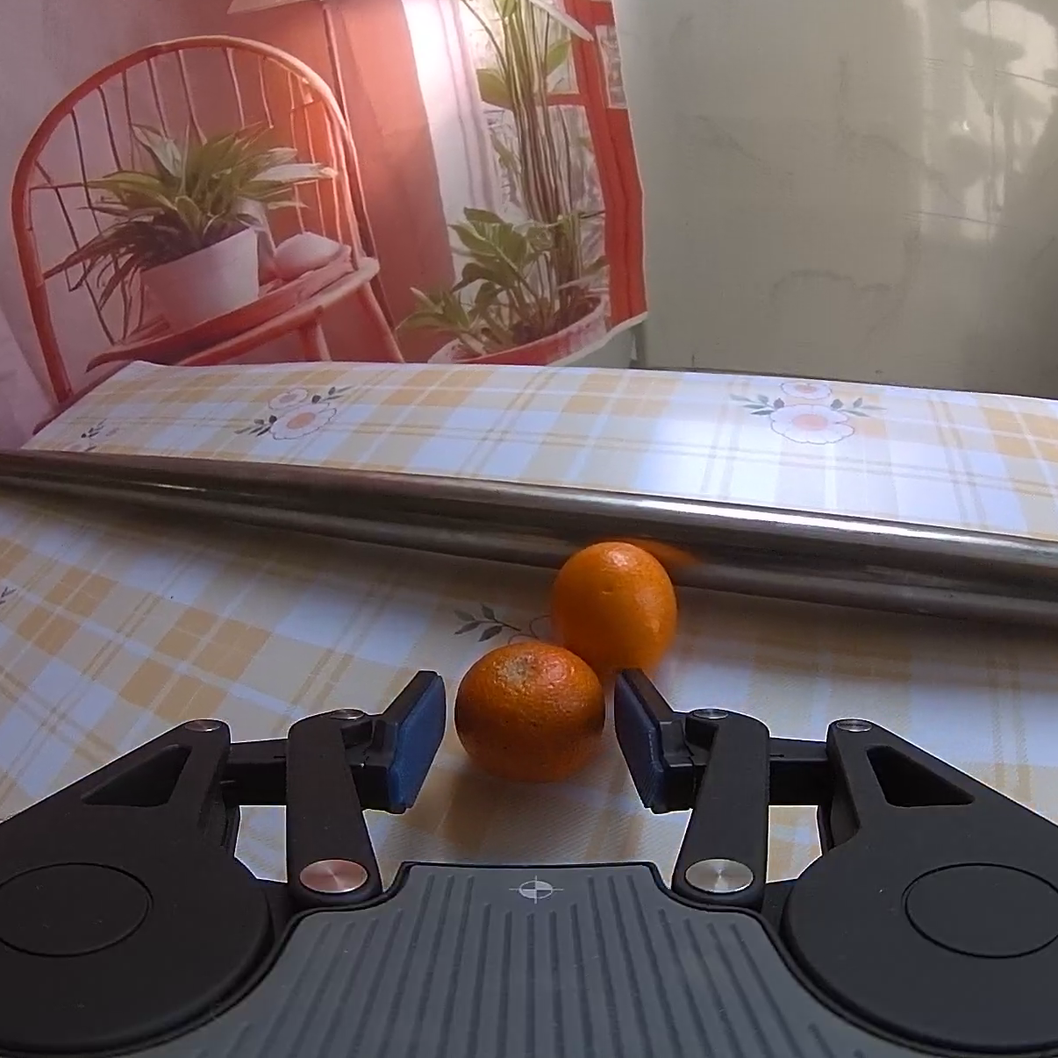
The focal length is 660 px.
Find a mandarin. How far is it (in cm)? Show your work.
Pixel: (531, 707)
Edges: (529, 641), (529, 781)
Apparent size = 781 - 641 = 140 px
Real size ≈ 3.5 cm
Depth = focal length * real size / apparent size = 660 * 3.5 / 140 = 16.5 cm
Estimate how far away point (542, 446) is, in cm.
29.3
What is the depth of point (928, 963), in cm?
4.0
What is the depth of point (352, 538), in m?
0.245
